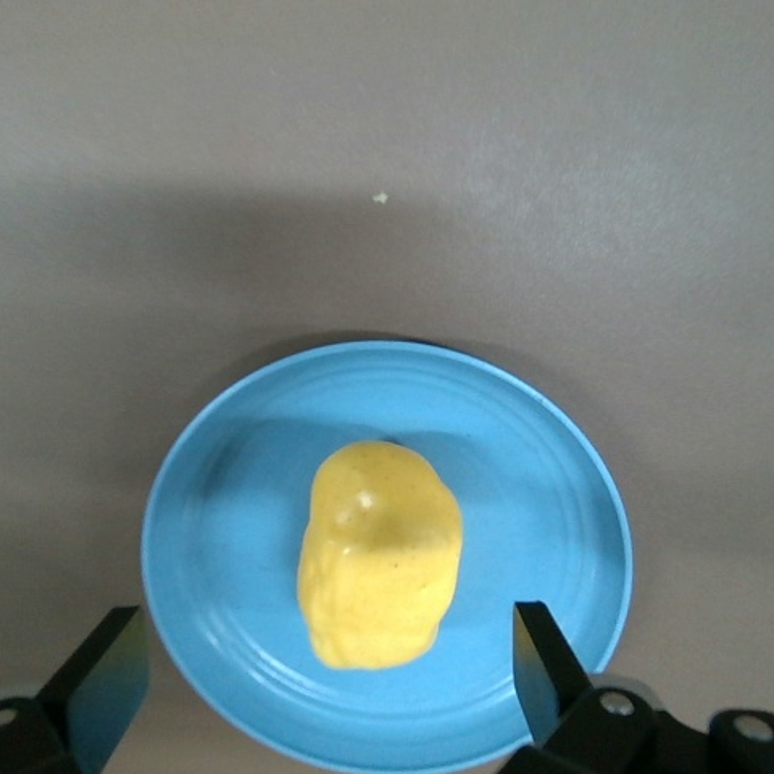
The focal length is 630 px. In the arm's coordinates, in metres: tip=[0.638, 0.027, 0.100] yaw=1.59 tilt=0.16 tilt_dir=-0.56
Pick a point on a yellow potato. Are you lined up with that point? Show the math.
Yellow potato: at (384, 539)
Spot straight below the gripper: (348, 539)
Error right in the image ~ 0.012 m
Error up in the image ~ 0.000 m
Image right, in the arm's axes = (cos(yaw), sin(yaw)) = (cos(1.59), sin(1.59)) = (-0.019, 1.000)
Image up, in the arm's axes = (-sin(yaw), cos(yaw)) = (-1.000, -0.019)
Move = error right * image right + error up * image up = 0.012 * (-0.019, 1.000) + 0.000 * (-1.000, -0.019) = (0.000, 0.012) m
Goal = tip + move = (0.638, 0.027) + (0.000, 0.012) = (0.638, 0.039) m
Distance to move = sqrt(0.000**2 + 0.012**2) = 0.012 m
Lined up (within 0.02 m)? 0.012 < 0.02, so yes
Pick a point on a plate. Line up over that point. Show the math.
Plate: at (531, 484)
Spot straight below the gripper: (348, 539)
Error right in the image ~ 0.066 m
Error up in the image ~ 0.002 m
Image right, in the arm's axes = (cos(yaw), sin(yaw)) = (cos(1.59), sin(1.59)) = (-0.019, 1.000)
Image up, in the arm's axes = (-sin(yaw), cos(yaw)) = (-1.000, -0.019)
Move = error right * image right + error up * image up = 0.066 * (-0.019, 1.000) + 0.002 * (-1.000, -0.019) = (-0.003, 0.066) m
Goal = tip + move = (0.638, 0.027) + (-0.003, 0.066) = (0.635, 0.093) m
Distance to move = sqrt((-0.003)**2 + 0.066**2) = 0.066 m
Lined up already (within 0.02 m)? 0.066 >= 0.02, so no
